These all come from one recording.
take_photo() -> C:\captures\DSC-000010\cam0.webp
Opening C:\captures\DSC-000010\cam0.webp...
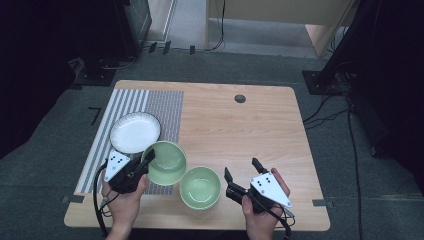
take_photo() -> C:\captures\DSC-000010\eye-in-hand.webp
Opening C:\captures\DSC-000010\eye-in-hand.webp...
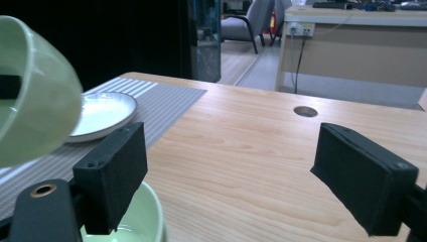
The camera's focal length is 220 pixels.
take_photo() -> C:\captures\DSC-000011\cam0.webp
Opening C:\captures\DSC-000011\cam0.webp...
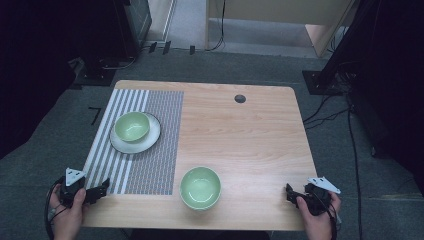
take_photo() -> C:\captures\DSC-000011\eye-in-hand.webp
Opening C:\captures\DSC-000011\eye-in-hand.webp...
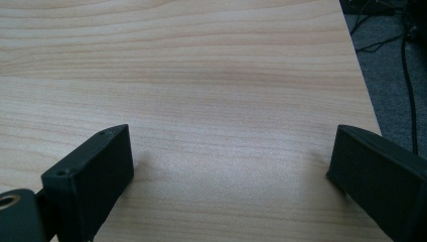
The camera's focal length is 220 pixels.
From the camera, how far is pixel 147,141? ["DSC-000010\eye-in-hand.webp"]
Close to 0.39 meters.
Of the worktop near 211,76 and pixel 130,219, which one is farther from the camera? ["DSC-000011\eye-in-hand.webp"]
the worktop near 211,76
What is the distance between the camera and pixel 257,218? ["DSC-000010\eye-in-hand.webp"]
Around 0.26 meters.
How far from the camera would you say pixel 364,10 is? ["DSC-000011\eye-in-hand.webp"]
Roughly 1.14 meters from the viewpoint.
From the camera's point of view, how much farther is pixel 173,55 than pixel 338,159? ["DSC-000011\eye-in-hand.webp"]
Looks like 0.05 meters.
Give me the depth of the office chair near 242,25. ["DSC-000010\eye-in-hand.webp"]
Somewhere near 3.29 meters.
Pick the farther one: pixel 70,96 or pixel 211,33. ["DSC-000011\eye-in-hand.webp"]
Pixel 211,33 is further away.
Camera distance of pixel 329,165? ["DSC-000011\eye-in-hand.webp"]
Maybe 0.10 meters.
